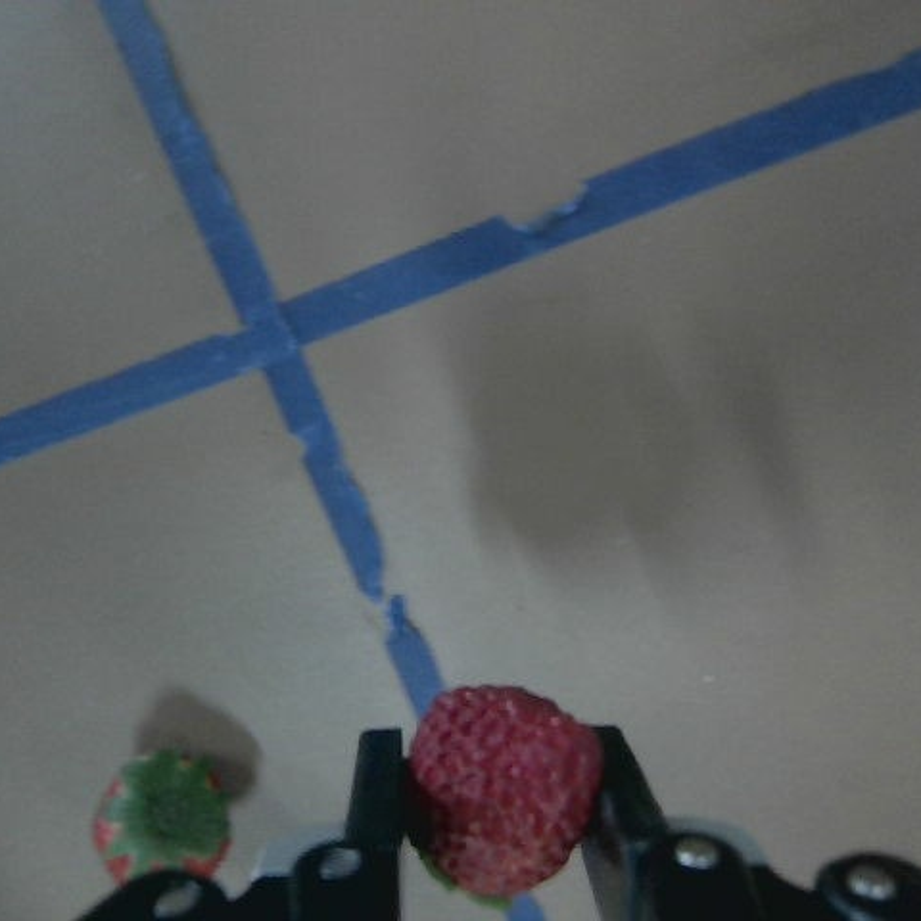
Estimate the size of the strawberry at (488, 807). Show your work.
Physical size ≈ 3.0 cm
Endpoints: (456, 884), (536, 697)
Size in the image = sqrt((536 - 456)^2 + (884 - 697)^2) = 203 px
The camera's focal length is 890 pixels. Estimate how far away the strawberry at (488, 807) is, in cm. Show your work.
Depth = focal length * physical size / size in the image = 890 * 3.0 / 203 = 13.2 cm
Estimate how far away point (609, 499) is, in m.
0.189
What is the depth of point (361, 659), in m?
0.209
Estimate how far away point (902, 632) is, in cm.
18.9
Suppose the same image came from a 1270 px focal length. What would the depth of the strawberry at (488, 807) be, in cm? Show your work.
Depth = focal length * physical size / size in the image = 1270 * 3.0 / 203 = 18.8 cm
